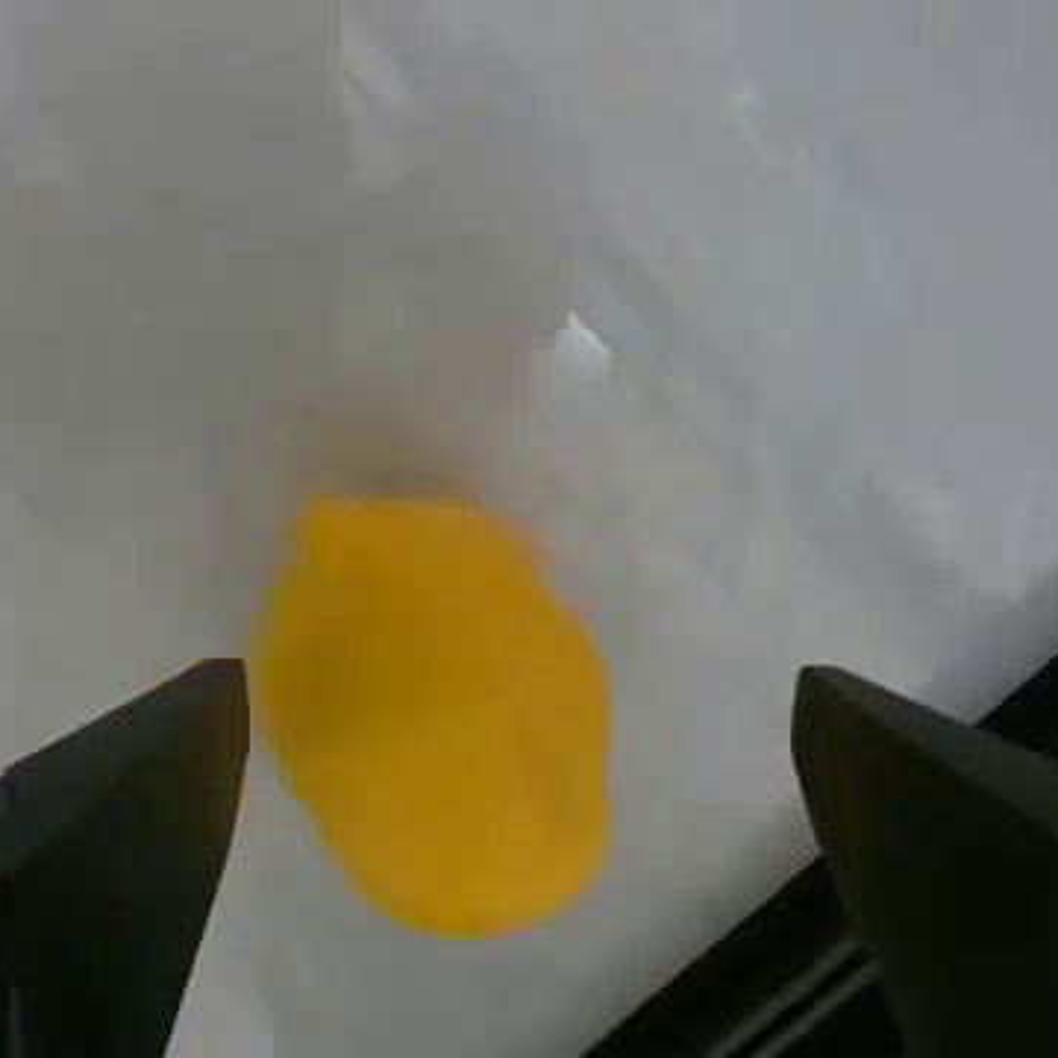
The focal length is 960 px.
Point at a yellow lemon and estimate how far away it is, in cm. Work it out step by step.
Position in the image: (427, 689)
Edge pixels: (429, 501), (429, 930)
Size in the image = 930 - 501 = 429 px
True size ≈ 6.5 cm
Distance = focal length × true size / size in the image = 960 × 6.5 / 429 = 14.5 cm
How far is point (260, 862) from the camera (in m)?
0.179
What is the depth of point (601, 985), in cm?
21.7
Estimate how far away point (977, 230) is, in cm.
15.1
